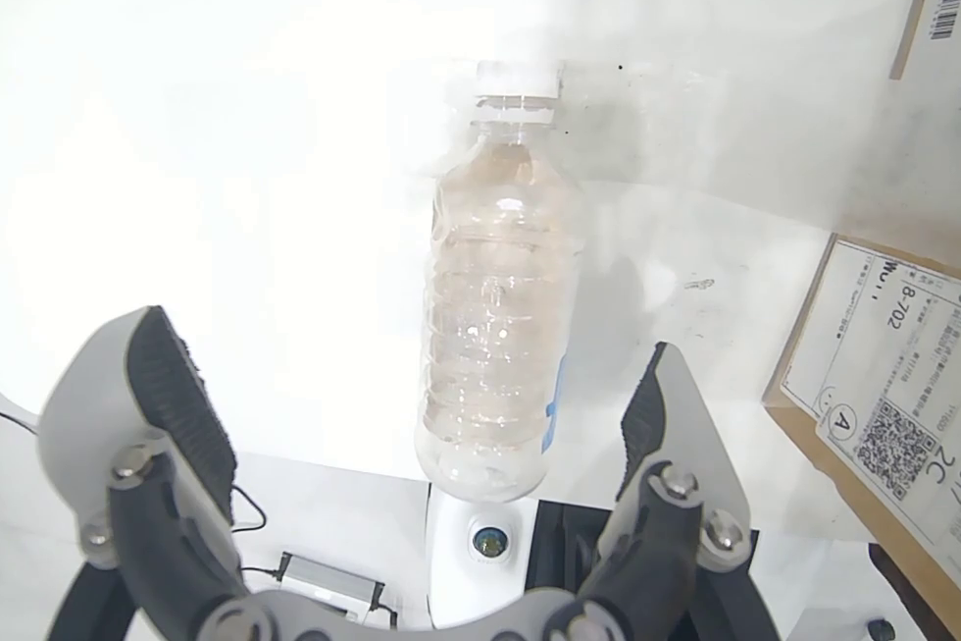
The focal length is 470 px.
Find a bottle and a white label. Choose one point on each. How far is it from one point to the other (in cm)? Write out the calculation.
Bottle: at (507, 220), depth ~ 17.1 cm
White label: at (926, 378), depth ~ 15.6 cm
Difference across the image ~ 16.1 cm
Depth difference = 17.1 - 15.6 = 1.5 cm
Straight-line distance = sqrt(difference across the image**2 + depth difference**2) = sqrt(16.1**2 + 1.5**2) = 16.2 cm
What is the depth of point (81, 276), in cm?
26.3
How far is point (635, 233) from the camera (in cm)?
21.4
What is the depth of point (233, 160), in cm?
22.4
